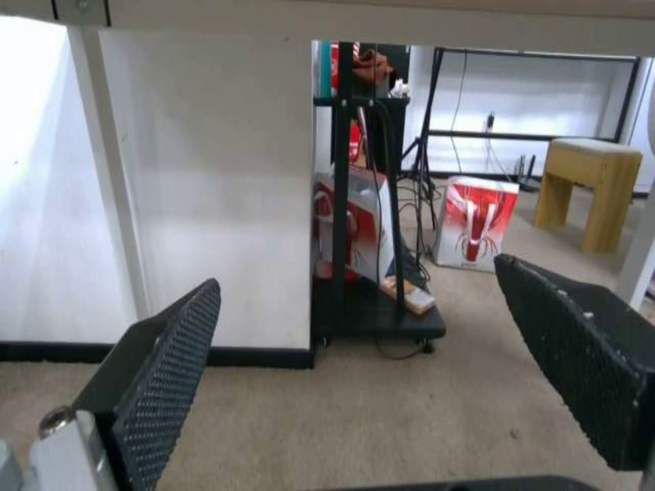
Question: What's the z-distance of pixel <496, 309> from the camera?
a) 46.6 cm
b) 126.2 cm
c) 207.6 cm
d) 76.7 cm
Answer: b)

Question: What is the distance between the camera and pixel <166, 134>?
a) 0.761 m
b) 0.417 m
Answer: a)

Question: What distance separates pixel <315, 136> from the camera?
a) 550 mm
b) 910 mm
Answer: b)

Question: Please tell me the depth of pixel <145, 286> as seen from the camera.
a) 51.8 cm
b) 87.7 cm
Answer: b)

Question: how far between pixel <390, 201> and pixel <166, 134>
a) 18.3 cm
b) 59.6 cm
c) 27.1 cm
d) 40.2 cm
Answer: b)

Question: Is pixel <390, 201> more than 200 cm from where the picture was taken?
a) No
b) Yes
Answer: a)

